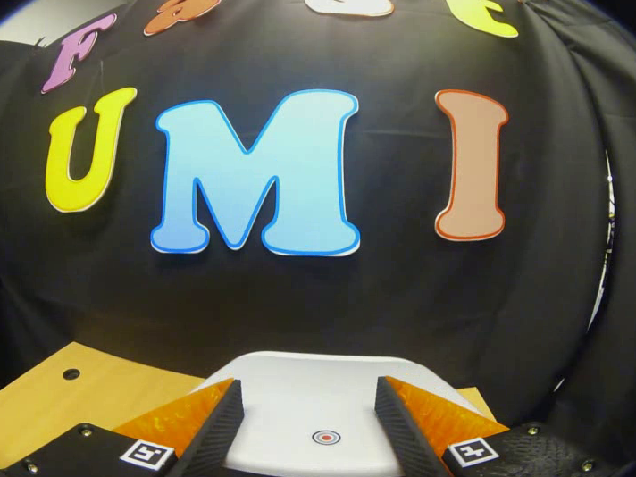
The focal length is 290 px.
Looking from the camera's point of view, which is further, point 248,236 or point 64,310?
point 64,310

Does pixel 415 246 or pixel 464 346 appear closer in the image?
pixel 415 246

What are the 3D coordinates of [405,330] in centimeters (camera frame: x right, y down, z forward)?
(17.0, 19.6, 50.5)

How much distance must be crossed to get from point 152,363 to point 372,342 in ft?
1.758

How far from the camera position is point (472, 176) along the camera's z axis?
439mm

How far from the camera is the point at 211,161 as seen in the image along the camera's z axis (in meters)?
0.438

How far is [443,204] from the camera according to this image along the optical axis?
0.449 m

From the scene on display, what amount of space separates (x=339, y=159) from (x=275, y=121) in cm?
12.8

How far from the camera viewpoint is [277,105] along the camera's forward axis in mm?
427

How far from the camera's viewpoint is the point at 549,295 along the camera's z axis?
1.454 ft

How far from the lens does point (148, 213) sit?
463 mm

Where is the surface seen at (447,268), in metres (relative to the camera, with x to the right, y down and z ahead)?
(0.234, 0.057, 0.478)

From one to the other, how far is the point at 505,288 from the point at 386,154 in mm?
387

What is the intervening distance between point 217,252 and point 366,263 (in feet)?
0.827

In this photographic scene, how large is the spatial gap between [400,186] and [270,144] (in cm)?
22.1

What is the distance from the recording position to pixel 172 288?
1.604ft

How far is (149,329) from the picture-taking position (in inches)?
20.52

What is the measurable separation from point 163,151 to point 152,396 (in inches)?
22.80

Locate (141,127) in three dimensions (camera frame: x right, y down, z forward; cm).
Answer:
(-34.0, -25.8, 44.2)

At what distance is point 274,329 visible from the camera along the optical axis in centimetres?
49.2
